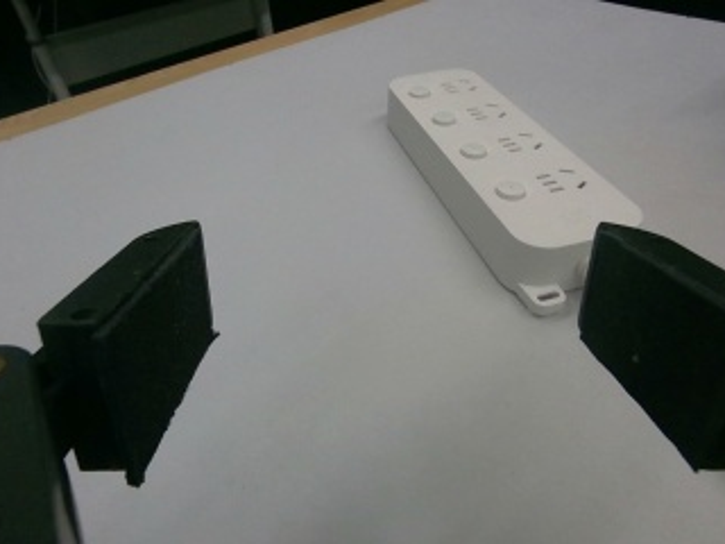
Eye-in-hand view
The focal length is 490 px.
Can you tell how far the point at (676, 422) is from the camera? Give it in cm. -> 8.0
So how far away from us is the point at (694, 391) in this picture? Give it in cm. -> 7.6
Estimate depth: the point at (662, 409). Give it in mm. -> 82
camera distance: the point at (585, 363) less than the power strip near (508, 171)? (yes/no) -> Yes
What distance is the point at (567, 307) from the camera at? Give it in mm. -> 231
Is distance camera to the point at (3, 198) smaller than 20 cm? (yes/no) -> No
